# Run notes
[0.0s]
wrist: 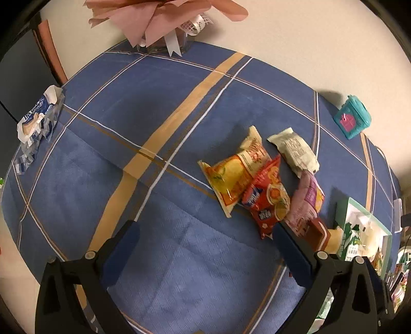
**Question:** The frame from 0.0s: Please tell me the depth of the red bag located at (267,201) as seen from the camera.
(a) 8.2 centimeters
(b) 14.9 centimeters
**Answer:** (b)

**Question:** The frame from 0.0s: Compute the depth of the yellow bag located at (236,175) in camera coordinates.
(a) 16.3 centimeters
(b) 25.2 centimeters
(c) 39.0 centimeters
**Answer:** (a)

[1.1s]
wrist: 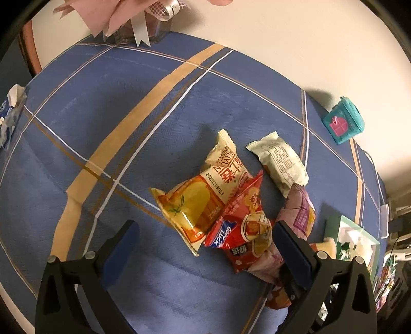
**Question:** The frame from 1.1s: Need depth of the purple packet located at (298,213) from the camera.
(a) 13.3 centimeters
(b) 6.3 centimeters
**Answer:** (a)

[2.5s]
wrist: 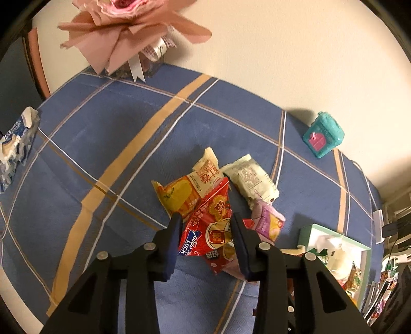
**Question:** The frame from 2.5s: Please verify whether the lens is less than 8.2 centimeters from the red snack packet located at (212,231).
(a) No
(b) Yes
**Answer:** (a)

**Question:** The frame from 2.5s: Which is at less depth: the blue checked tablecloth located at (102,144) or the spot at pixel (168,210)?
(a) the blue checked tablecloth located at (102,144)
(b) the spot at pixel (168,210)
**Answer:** (b)

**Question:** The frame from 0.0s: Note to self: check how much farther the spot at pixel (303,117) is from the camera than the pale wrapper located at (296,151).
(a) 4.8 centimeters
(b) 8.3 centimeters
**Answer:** (a)

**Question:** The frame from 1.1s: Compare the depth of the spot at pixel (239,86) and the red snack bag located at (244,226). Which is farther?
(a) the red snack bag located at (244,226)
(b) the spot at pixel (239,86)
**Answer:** (b)

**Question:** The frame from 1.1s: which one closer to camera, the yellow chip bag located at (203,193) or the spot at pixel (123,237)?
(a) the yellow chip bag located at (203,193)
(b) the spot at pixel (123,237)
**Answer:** (b)

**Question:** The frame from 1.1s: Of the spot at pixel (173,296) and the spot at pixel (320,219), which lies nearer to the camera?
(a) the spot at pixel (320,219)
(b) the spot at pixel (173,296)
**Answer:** (b)

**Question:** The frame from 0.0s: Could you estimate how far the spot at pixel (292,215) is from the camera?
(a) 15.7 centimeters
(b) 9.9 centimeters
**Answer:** (a)

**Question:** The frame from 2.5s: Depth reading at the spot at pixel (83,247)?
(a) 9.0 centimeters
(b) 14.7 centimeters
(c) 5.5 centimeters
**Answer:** (b)

